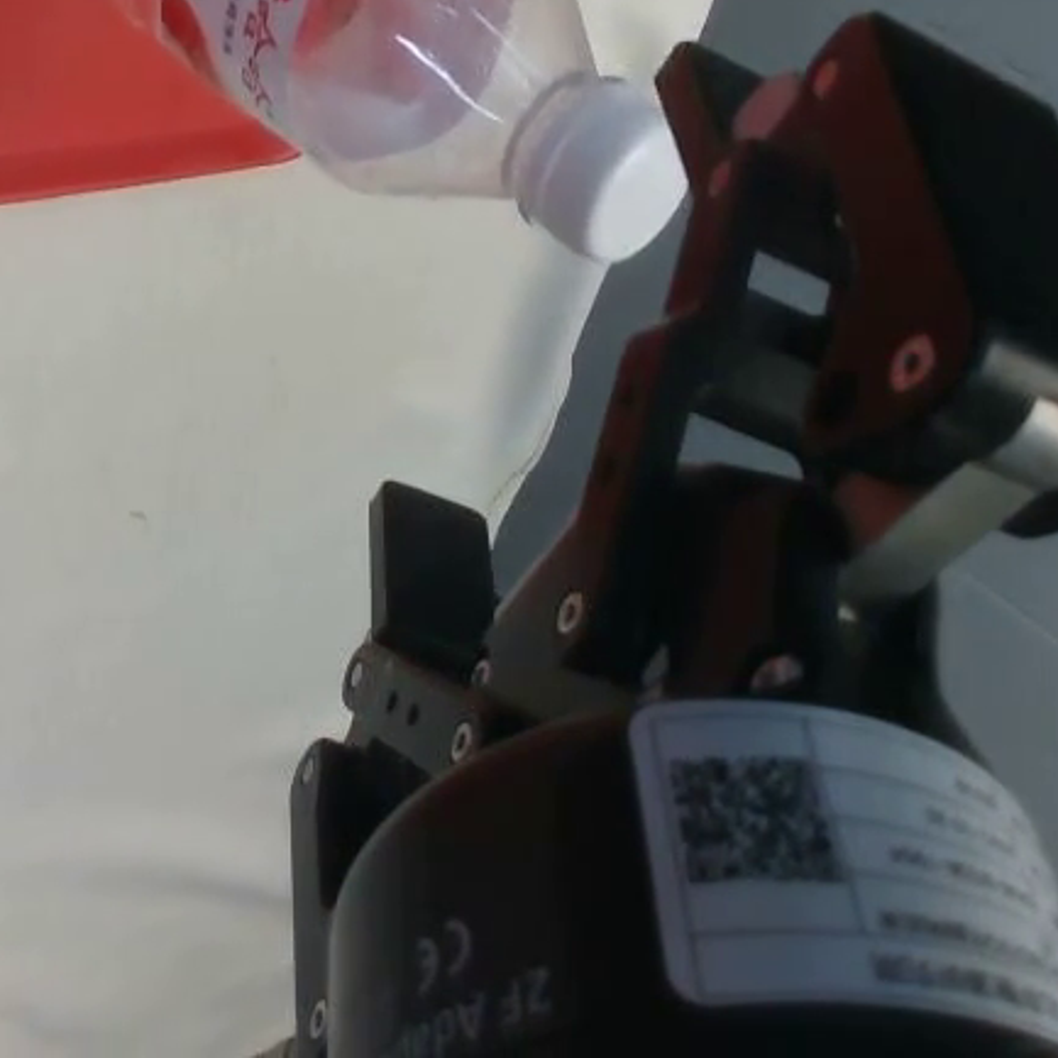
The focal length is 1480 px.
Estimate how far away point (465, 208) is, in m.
0.656
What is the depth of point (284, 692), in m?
0.819
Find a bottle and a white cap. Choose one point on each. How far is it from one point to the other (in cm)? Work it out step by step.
Bottle: pixel (401, 30), depth: about 29.7 cm
White cap: pixel (602, 179), depth: about 28.6 cm
Difference in the image plane: about 5.0 cm
Depth difference = 29.7 - 28.6 = 1.1 cm
Distance = sqrt(difference in the image plane^2 + depth difference^2) = sqrt(5.0^2 + 1.1^2) = 5.1 cm
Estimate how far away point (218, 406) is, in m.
0.627
